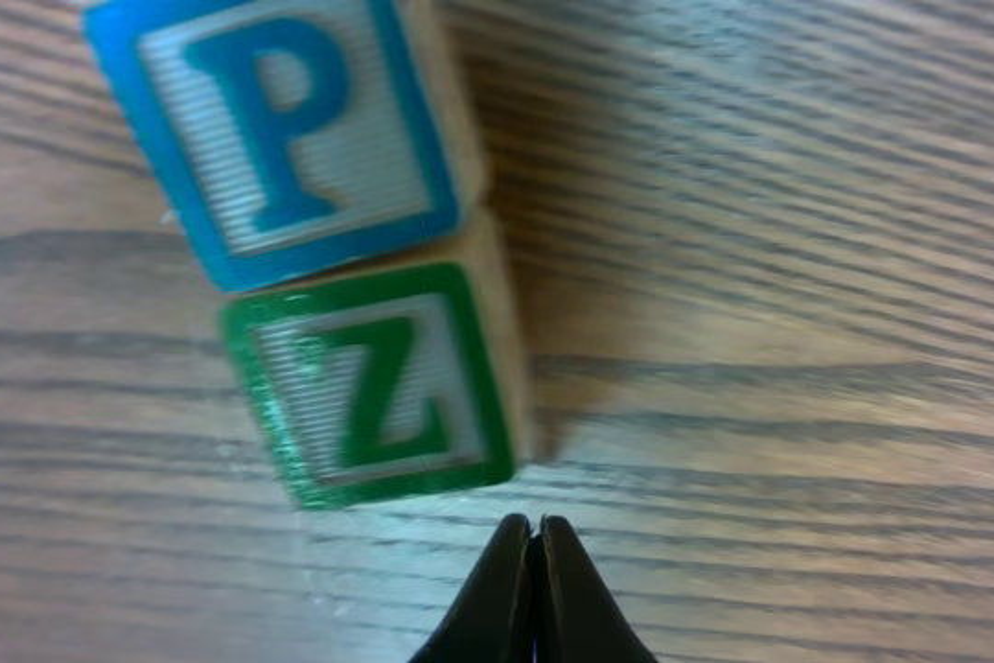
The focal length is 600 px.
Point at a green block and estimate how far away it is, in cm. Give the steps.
Position in the image: (359, 350)
Edge pixels: (256, 413), (491, 366)
Size in the image = √((491 − 256)² + (413 − 366)²) = 240 px
Real size ≈ 3.0 cm
Depth = focal length × real size ÷ size in the image = 600 × 3.0 ÷ 240 = 7.5 cm
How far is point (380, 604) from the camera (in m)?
0.123
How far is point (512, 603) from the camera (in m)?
0.066
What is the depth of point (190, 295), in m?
0.098
